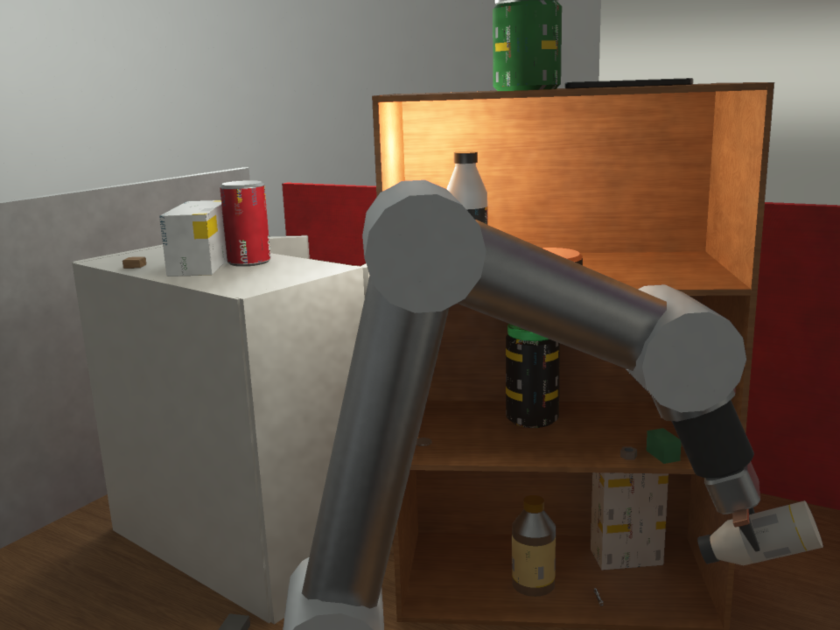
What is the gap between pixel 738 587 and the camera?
3.939ft

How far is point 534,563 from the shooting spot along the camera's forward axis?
3.835 ft

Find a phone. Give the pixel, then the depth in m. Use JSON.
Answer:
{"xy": [629, 83], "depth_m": 1.006}

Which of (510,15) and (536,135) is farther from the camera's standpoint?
(536,135)

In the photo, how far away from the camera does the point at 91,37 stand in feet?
11.04

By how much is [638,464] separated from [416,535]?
44.1cm

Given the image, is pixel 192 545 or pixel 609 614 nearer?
pixel 609 614

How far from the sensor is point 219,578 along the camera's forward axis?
1219 mm

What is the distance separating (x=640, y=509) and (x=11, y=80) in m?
3.02

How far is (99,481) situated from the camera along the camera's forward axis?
1.68 metres

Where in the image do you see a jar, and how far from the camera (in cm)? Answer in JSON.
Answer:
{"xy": [531, 378], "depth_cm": 115.5}

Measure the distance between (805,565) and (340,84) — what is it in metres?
3.59

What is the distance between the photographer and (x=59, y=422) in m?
1.59

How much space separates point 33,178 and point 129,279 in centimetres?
246.6

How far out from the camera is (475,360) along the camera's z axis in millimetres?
1272

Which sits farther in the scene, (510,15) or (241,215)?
(241,215)

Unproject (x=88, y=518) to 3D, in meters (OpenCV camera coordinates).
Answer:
(-0.600, 0.368, 1.462)

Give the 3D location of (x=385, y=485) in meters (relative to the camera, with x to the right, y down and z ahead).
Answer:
(-0.034, 0.167, 0.793)

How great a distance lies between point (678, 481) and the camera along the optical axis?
4.244 ft
